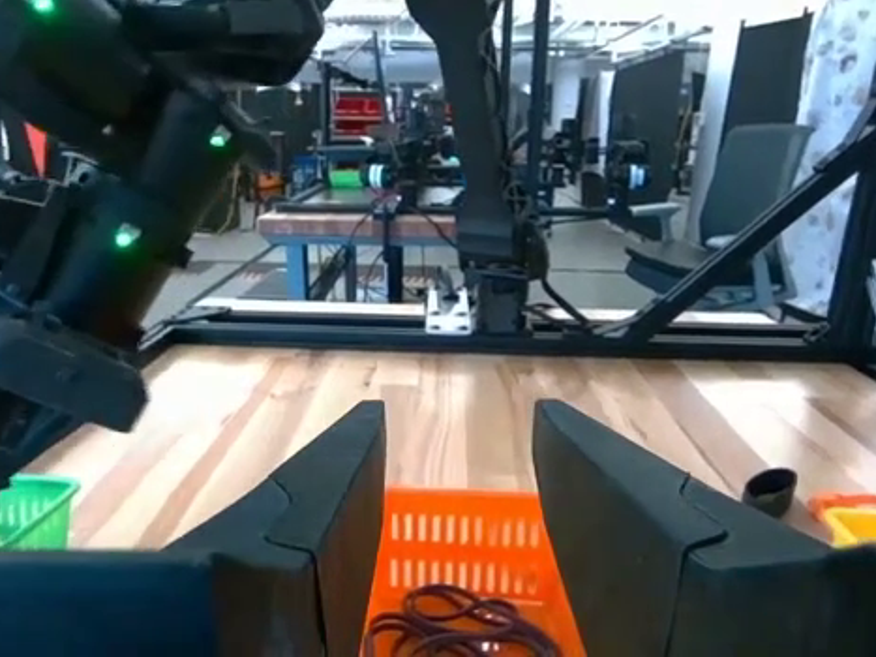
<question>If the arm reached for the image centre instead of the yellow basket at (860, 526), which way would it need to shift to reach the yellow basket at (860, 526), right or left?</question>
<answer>right</answer>
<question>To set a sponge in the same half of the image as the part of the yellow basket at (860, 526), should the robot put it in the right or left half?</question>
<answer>right</answer>
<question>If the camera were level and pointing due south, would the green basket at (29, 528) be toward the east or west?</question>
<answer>east</answer>
